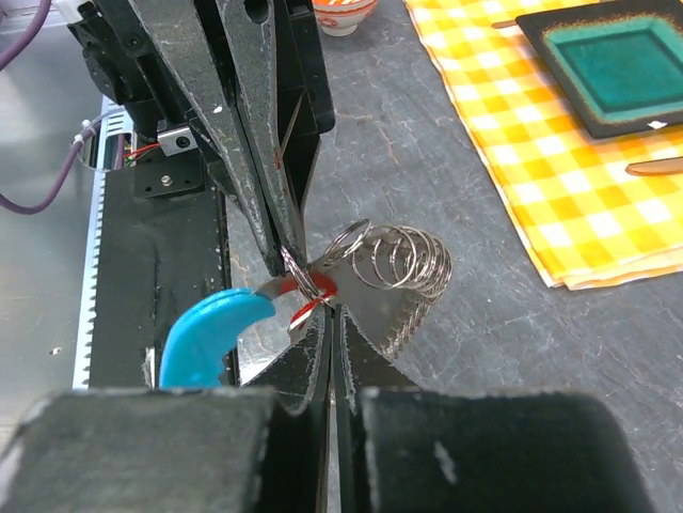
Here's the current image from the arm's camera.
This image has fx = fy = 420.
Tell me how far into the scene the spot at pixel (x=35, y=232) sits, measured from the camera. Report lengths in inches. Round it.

16 in.

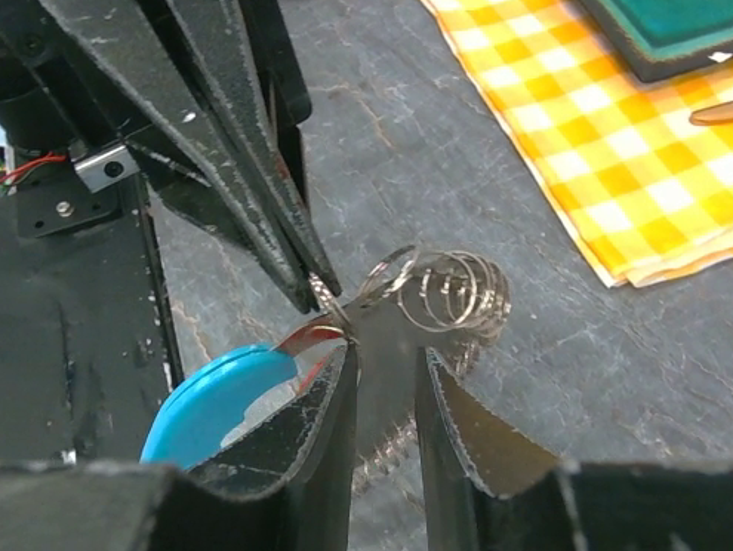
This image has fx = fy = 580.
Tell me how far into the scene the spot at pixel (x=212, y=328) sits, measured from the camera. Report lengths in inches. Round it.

15 in.

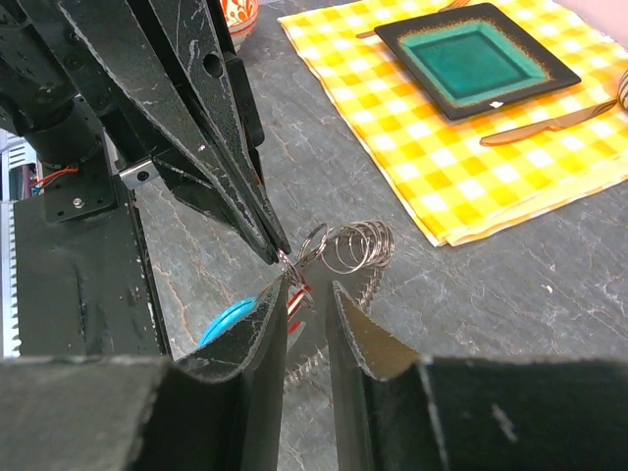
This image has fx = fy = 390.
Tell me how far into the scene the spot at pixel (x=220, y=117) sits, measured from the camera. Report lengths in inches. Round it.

6 in.

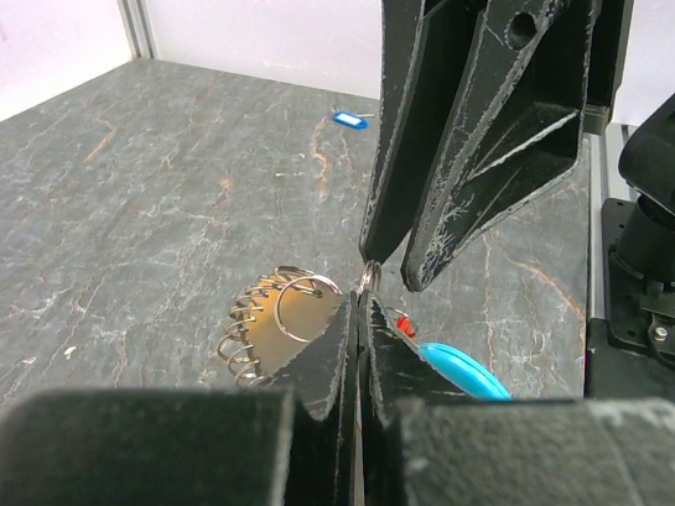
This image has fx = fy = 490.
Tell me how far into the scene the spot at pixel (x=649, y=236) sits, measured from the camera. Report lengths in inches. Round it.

15 in.

